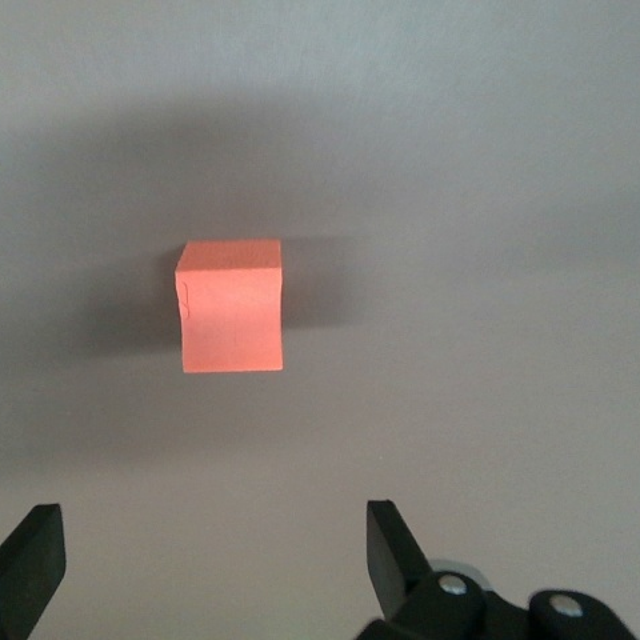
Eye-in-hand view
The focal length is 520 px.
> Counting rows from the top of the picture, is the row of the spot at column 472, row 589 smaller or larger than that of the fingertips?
larger
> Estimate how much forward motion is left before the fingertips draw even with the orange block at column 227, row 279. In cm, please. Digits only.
13.7
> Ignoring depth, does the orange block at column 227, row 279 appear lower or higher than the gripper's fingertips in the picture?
higher
